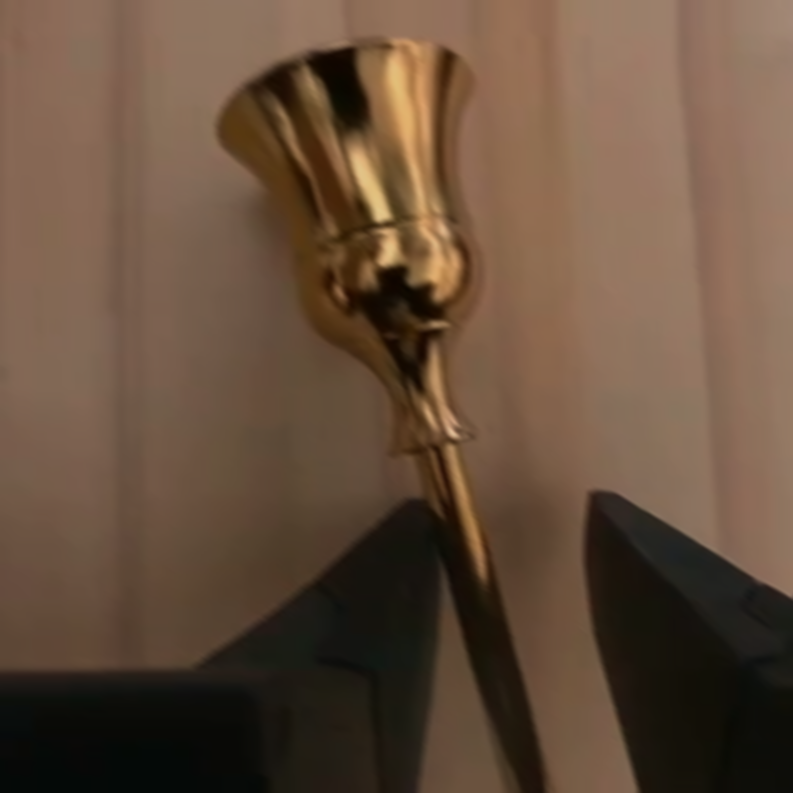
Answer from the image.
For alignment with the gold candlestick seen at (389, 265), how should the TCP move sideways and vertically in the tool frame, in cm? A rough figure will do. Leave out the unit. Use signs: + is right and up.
[-2, 4]
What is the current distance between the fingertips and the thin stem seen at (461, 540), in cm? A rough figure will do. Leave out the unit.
2
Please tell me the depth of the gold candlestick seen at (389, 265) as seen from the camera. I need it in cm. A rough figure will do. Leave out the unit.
8
